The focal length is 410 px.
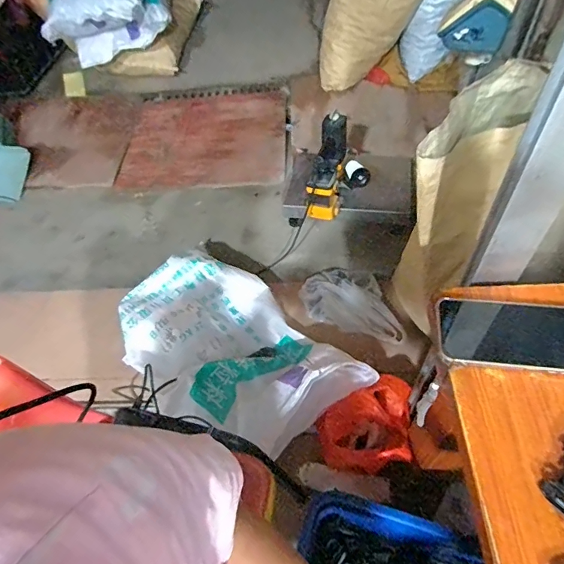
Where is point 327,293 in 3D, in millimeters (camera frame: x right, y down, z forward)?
(128, 31, 1166)

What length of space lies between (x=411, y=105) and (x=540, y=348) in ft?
4.72

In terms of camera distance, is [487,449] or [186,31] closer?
[487,449]

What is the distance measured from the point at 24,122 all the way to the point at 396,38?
1672 millimetres

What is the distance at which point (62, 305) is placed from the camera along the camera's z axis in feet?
4.30

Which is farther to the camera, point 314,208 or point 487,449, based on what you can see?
point 314,208

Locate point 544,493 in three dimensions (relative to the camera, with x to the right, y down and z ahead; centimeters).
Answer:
(22.9, 18.4, 36.0)

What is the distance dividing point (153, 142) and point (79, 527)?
1788 millimetres

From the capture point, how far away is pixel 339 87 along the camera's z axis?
5.970 ft

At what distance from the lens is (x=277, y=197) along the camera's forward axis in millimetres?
1498

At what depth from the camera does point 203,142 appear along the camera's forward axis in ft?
5.63

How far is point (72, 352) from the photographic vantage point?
123.3 centimetres

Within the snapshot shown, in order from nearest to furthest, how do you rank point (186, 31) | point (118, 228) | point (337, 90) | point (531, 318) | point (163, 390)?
1. point (531, 318)
2. point (163, 390)
3. point (118, 228)
4. point (337, 90)
5. point (186, 31)

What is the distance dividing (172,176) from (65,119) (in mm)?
678

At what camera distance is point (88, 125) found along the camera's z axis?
6.267ft

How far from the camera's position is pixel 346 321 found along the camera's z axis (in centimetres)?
114.1

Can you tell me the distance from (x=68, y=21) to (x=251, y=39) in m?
1.02

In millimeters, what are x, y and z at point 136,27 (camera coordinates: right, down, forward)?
(-616, -1076, 1744)

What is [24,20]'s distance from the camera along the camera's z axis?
181.5cm

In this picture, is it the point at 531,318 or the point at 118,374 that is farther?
the point at 118,374

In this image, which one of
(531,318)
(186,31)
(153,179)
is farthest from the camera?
(186,31)

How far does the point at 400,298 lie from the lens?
1115mm

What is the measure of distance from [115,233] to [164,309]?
558 mm
